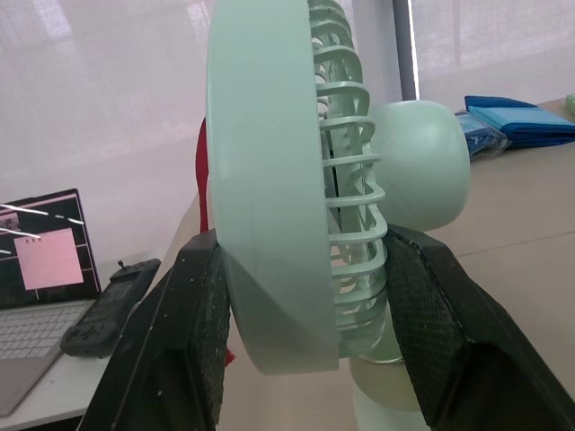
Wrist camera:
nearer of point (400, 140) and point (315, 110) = Point (315, 110).
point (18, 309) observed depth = 64.5 centimeters.
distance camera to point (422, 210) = 11.7 centimeters.
